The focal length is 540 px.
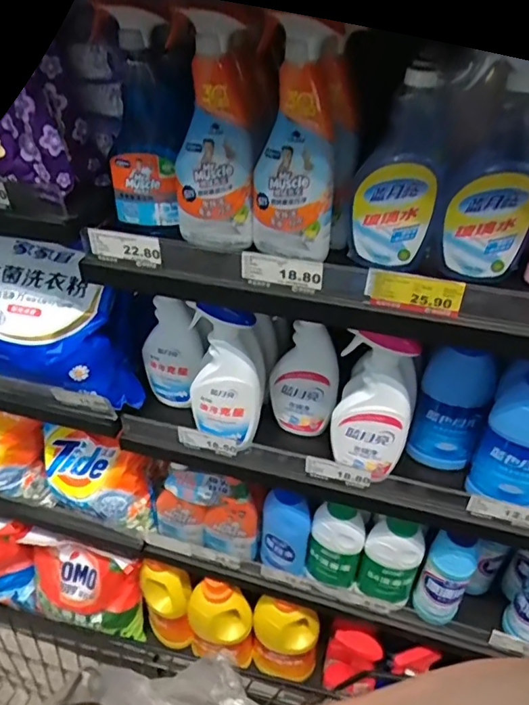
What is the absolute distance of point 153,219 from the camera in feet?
2.264

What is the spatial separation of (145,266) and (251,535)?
0.526m

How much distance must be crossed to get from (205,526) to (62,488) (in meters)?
0.280

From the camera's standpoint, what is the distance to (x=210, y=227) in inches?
25.91

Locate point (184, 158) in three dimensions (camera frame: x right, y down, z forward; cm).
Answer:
(-9.2, -22.2, 62.1)

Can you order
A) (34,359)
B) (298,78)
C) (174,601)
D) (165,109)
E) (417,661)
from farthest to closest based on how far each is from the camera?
(174,601)
(417,661)
(34,359)
(165,109)
(298,78)

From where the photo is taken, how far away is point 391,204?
58.6cm

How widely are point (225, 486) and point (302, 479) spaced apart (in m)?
0.166

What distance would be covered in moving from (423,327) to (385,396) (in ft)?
0.434

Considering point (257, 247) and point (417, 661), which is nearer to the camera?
point (257, 247)

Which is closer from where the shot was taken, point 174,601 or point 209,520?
point 209,520

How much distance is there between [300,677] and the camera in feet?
3.685

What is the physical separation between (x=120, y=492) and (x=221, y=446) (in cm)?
28.3

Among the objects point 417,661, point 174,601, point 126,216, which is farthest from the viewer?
point 174,601

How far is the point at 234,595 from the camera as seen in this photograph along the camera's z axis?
104.3cm

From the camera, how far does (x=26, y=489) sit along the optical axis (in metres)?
1.071

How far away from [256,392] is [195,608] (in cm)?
56.8

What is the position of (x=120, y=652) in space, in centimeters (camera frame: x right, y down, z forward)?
(-31.6, 65.6, 118.7)

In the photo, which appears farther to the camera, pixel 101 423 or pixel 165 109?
pixel 101 423

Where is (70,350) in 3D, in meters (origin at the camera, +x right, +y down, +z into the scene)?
(-0.274, -0.002, 0.766)

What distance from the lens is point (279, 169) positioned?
0.589 metres

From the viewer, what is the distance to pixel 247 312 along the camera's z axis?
67.0 cm

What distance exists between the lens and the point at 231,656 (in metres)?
1.150
